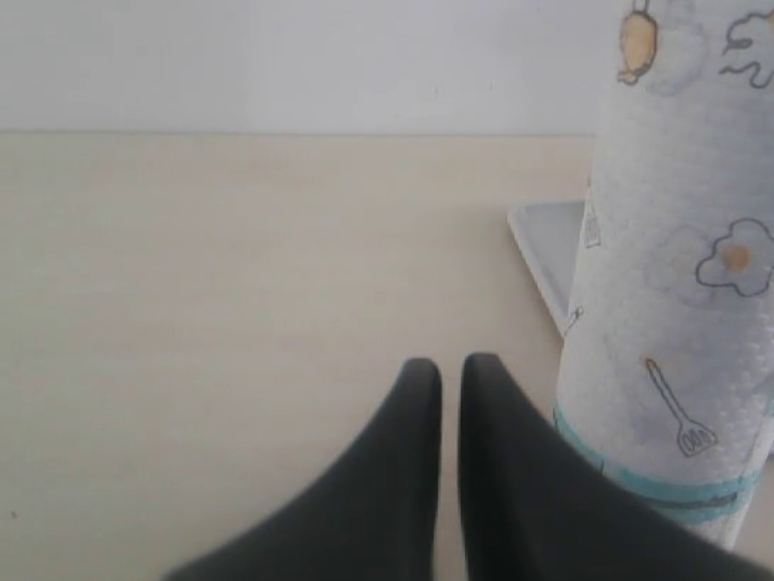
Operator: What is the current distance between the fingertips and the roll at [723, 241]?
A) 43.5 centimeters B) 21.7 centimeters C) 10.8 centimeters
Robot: C) 10.8 centimeters
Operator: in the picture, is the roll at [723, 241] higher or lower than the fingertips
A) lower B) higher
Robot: B) higher
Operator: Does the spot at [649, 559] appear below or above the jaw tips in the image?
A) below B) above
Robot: A) below
